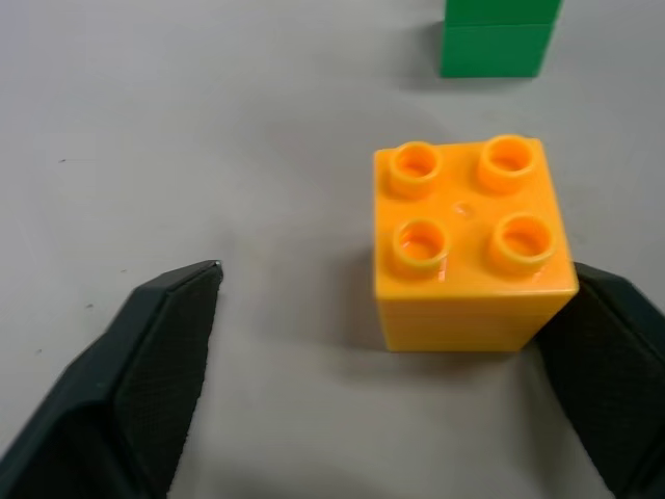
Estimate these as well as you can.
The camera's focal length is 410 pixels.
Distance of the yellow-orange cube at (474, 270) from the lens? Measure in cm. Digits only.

7.1

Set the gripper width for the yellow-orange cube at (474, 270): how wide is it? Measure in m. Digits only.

0.034

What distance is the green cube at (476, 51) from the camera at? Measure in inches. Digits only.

4.9

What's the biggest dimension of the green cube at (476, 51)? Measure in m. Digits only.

0.030

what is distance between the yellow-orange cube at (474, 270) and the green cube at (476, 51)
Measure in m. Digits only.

0.085

